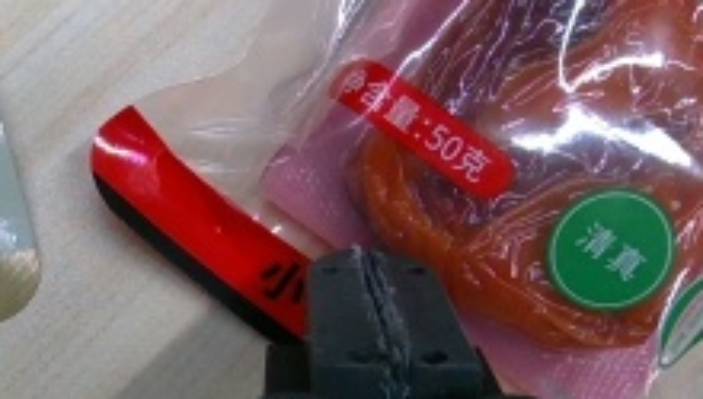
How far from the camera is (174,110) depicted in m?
0.121

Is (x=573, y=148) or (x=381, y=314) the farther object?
(x=573, y=148)

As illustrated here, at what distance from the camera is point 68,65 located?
4.66 inches

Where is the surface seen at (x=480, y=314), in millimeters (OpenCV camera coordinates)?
(18, 17, 100)

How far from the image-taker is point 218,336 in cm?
10.8

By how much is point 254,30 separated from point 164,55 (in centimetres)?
1.8

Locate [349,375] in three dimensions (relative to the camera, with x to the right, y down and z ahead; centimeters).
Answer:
(0.0, 1.8, 7.1)

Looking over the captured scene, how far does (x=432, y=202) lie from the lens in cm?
10.9

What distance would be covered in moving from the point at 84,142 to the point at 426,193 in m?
0.057

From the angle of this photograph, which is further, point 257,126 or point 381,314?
point 257,126

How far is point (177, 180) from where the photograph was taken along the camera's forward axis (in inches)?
4.35

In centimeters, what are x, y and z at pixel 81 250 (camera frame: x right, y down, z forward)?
(-4.3, 0.8, 10.7)

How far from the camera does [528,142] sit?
11.0 cm

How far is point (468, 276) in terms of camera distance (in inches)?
4.16

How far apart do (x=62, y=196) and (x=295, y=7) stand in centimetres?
5.7

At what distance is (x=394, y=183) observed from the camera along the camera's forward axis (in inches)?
4.32

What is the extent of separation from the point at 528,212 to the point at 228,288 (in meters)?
0.048

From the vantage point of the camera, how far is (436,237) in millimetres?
105
